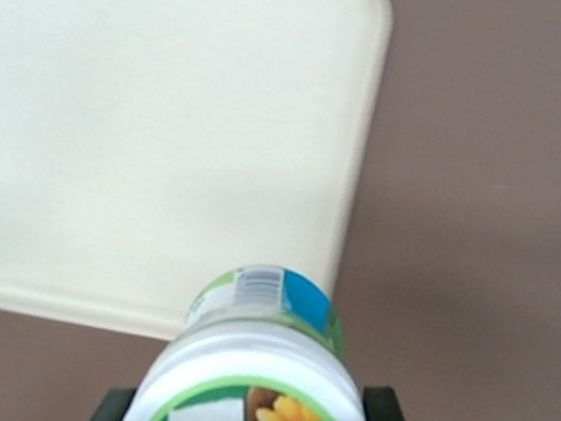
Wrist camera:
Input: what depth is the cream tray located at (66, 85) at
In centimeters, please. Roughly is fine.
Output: I'd say 42cm.
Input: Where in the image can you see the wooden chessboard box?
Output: I don't see the wooden chessboard box anywhere in the frame.
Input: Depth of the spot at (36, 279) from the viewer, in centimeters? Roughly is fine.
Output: The spot at (36, 279) sits about 46cm away.
